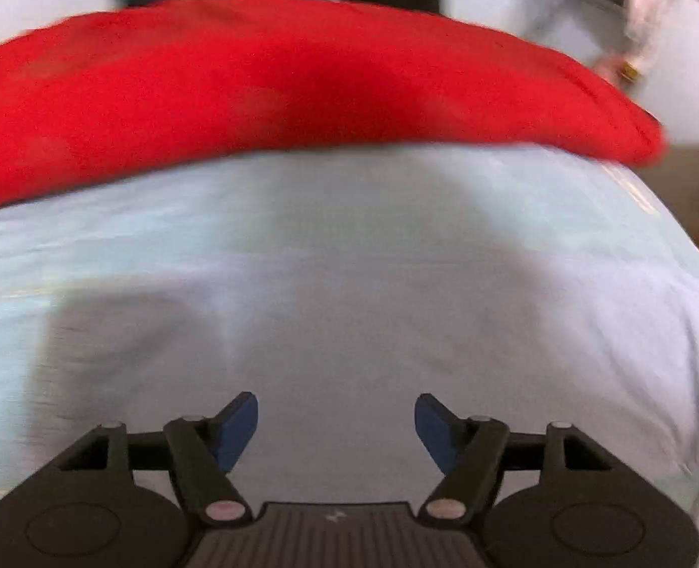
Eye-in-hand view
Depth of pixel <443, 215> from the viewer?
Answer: 302mm.
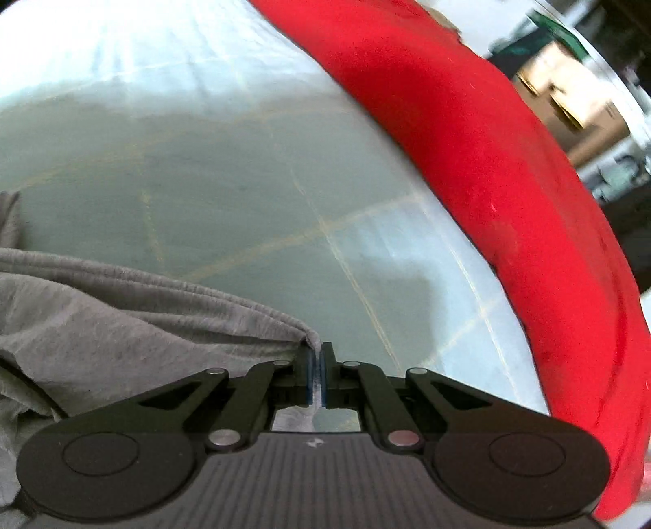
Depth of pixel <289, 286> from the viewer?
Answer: 236mm.
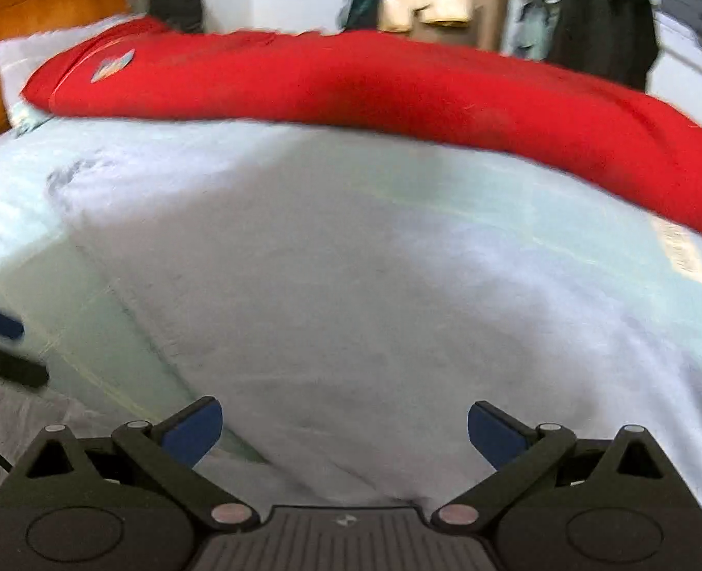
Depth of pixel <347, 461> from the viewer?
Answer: 183mm.
